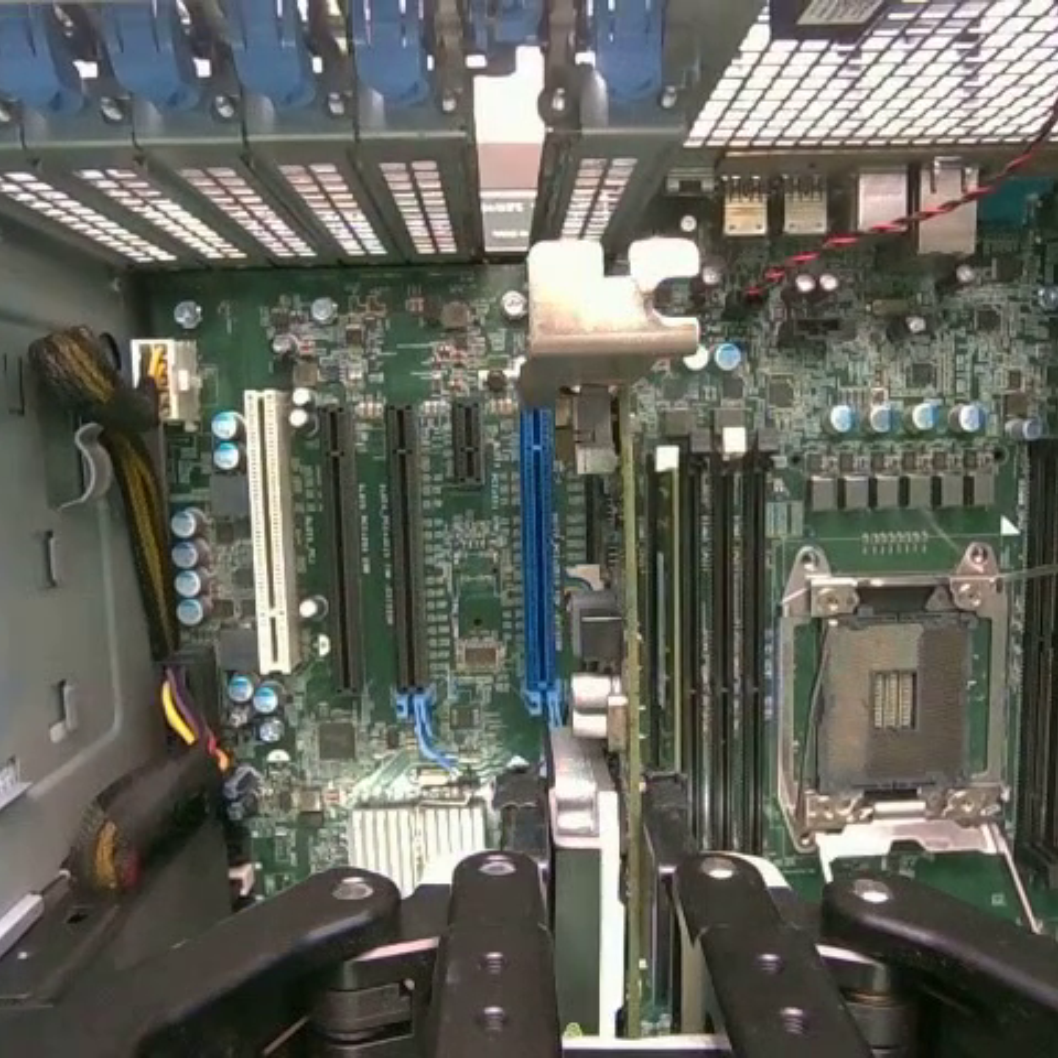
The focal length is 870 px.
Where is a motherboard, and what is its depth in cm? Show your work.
Position in the image: (402, 541)
Endpoints: (176, 567), (1007, 583)
Apparent size = √((1007 - 176)² + (583 - 567)²) = 831 px
Real size ≈ 26.4 cm
Distance = focal length × real size / apparent size = 870 × 26.4 / 831 = 27.6 cm
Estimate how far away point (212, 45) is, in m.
0.152
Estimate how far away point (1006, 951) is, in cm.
8.9
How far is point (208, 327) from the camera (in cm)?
26.6
